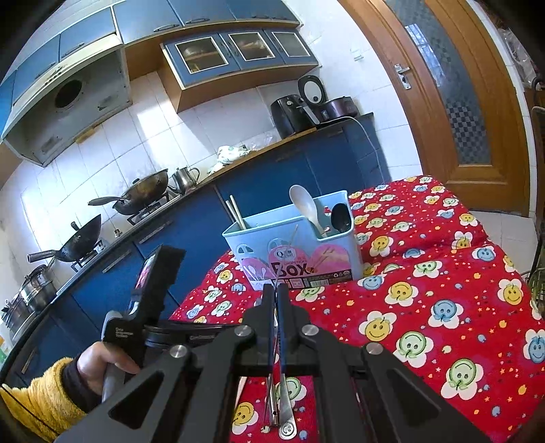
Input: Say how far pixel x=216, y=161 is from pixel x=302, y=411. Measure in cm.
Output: Roughly 134.1 cm
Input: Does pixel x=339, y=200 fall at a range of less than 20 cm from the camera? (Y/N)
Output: N
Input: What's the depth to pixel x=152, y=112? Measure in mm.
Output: Roughly 987 mm
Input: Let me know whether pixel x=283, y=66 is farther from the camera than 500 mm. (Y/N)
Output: Y
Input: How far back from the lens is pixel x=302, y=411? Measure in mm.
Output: Roughly 134 mm
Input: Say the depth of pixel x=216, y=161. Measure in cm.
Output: Roughly 125.0 cm
